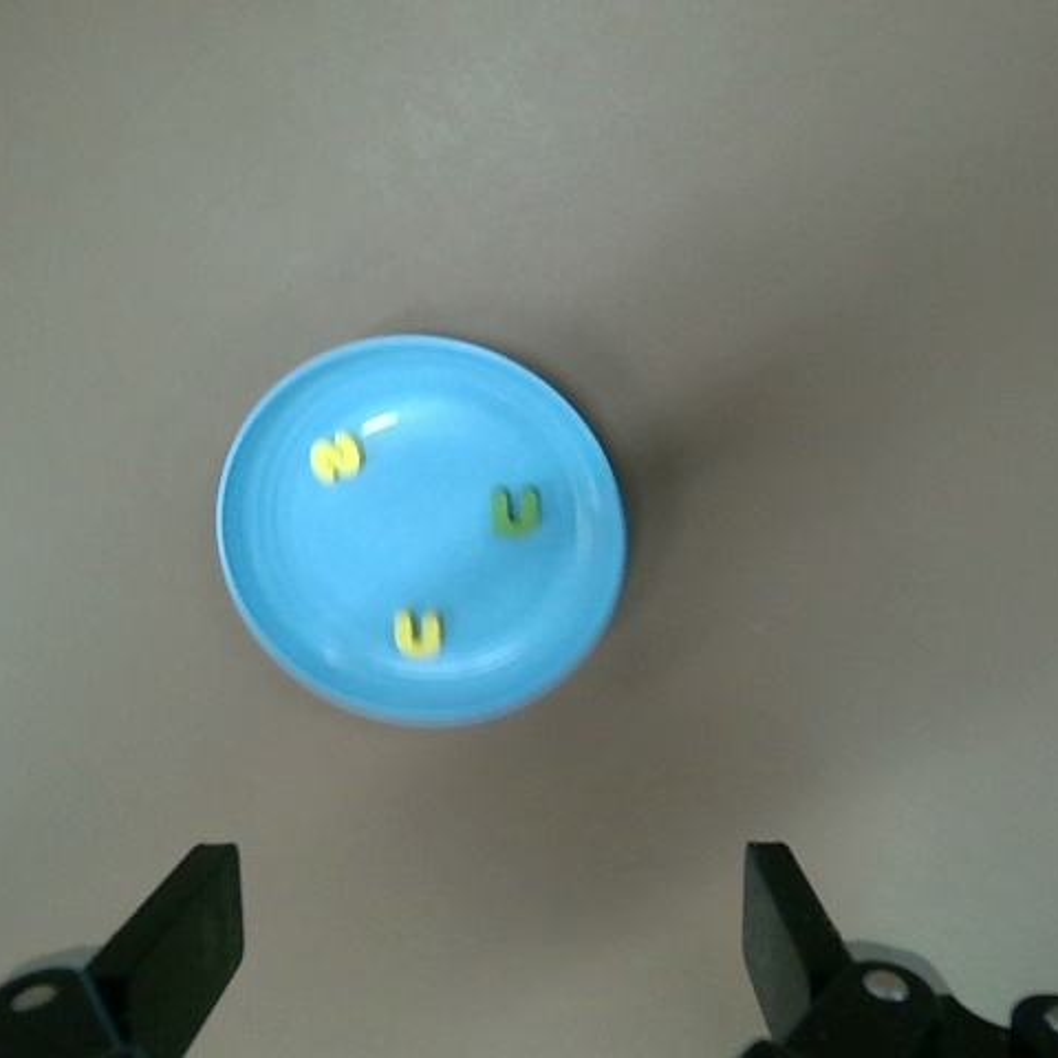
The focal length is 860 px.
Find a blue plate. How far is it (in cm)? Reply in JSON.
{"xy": [422, 519], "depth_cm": 43.3}
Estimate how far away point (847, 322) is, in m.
0.407
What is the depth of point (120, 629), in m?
0.455
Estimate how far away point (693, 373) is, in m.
0.414
